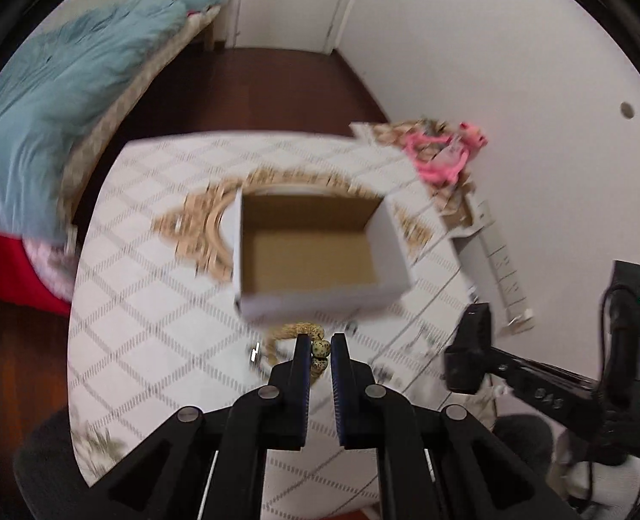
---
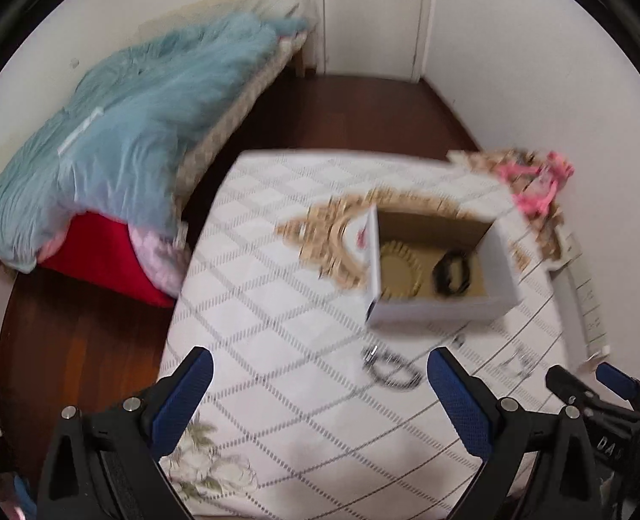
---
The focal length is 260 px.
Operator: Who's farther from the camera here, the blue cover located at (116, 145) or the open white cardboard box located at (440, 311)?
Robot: the blue cover
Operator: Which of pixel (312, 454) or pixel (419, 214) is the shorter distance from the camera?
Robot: pixel (312, 454)
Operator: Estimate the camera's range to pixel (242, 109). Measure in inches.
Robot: 26.7 inches
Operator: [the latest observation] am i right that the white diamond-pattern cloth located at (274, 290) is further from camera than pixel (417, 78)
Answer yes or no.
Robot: no
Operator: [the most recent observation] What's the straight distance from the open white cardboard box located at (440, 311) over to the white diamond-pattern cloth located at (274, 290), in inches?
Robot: 7.7 inches
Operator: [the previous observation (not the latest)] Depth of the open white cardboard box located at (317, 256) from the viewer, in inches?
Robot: 12.9 inches
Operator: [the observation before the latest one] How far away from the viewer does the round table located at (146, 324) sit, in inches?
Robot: 9.4 inches
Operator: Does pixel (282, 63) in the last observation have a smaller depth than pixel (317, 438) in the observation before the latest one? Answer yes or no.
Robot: no
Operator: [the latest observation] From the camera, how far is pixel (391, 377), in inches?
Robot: 10.2 inches
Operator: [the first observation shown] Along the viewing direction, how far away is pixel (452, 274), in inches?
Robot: 14.8 inches
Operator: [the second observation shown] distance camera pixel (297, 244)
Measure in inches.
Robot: 14.0 inches
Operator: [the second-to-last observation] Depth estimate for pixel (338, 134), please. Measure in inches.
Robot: 48.0 inches
